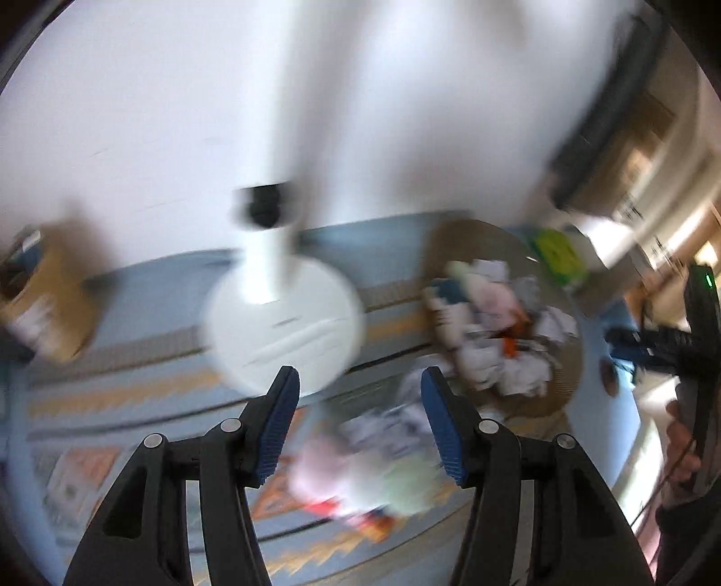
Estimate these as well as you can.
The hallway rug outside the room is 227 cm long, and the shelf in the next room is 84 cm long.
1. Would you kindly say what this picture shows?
It shows a gripper's view of a cloth-covered table with a white round-based stand, a brown container of crumpled items and a small pile of colorful things.
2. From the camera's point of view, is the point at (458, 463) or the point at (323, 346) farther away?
The point at (323, 346).
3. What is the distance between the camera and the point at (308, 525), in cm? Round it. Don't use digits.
Eighteen centimetres.
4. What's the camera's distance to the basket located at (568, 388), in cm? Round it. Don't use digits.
Twenty-four centimetres.
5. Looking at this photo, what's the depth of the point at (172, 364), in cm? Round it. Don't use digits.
Twenty-two centimetres.
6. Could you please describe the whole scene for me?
A black two-fingered gripper reaches over a table covered with a striped, patterned cloth, with a pile of soft-looking, colorful items between its fingers. A white stand with a round base is near the wall, with a round brown container full of crumpled items to its right and a cardboard box at the far left. At the right edge, a person's hand is holding a black device.
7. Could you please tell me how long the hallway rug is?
227 cm
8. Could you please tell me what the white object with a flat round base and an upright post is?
It looks like a stand, possibly the base of a lamp.
